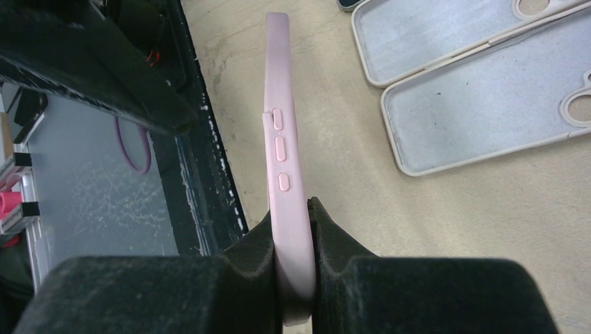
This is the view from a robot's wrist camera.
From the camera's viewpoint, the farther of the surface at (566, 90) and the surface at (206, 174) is the surface at (206, 174).
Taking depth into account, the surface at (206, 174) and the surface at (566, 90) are 33.1 cm apart.
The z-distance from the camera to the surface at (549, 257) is 19.5 cm.
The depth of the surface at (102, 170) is 47.6 cm.
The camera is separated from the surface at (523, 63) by 20.2 cm.
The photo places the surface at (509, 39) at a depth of 20.5 cm.
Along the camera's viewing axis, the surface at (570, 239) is 19.0 cm out.
